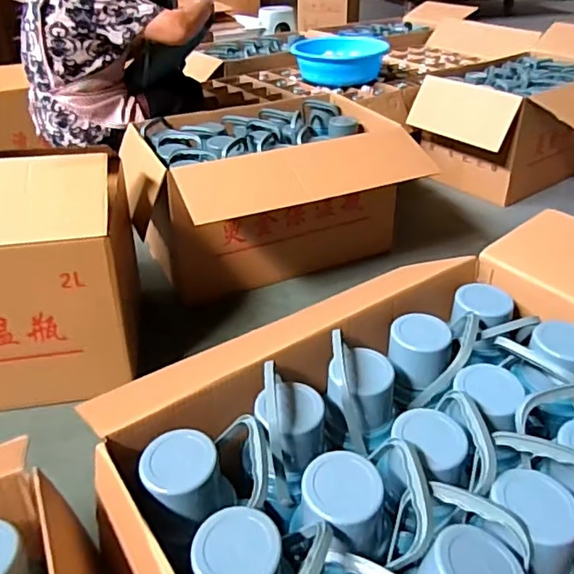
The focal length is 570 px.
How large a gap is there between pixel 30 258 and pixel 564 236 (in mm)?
988

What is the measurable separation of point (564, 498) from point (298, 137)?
1.14m

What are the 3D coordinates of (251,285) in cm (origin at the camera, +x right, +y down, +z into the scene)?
(-9.9, -0.7, 158.1)

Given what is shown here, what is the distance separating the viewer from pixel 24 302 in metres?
1.11

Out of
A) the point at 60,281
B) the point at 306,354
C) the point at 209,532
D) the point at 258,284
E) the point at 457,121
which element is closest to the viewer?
the point at 209,532

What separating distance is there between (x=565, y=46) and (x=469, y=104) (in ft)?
2.34

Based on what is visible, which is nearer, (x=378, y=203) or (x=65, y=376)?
(x=65, y=376)

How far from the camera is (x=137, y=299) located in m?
1.46

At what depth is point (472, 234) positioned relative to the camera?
2024 millimetres

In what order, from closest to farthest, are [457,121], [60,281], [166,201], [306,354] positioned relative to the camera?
[306,354]
[60,281]
[166,201]
[457,121]

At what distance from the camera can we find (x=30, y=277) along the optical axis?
3.569ft

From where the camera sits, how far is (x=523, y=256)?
42.37 inches

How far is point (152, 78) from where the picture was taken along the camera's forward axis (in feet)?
5.66

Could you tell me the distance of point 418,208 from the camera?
209.1 cm

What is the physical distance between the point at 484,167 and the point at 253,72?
3.294ft

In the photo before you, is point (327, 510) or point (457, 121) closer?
point (327, 510)

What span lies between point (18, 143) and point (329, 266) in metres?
1.24

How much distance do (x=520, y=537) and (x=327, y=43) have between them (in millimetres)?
2136

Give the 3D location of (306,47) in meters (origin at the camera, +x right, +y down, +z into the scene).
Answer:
(0.084, -1.005, 2.300)

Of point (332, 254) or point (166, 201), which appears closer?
point (166, 201)

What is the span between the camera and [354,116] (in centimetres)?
170.2

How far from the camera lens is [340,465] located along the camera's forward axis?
2.193 feet

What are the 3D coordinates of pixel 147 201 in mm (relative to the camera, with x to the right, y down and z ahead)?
(-345, -212, 1388)
